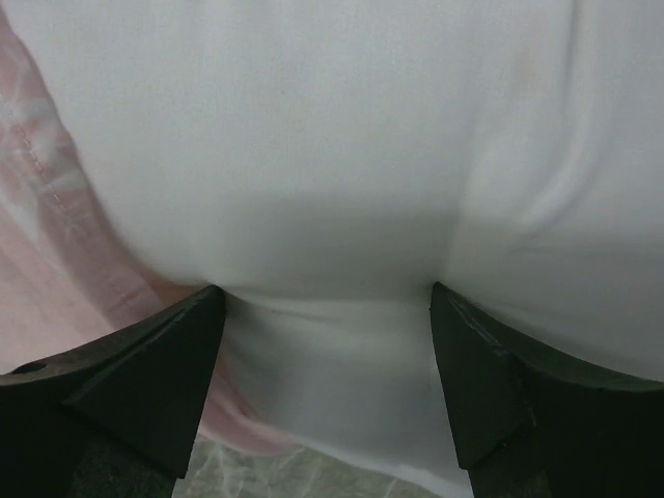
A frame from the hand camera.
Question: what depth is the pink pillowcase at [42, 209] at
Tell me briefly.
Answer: Estimated at 12.9 cm.

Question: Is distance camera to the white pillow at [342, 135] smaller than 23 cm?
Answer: Yes.

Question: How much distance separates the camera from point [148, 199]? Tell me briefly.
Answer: The camera is 13.0 cm from point [148, 199].

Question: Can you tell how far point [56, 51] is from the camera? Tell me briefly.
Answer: Maybe 12.0 cm.

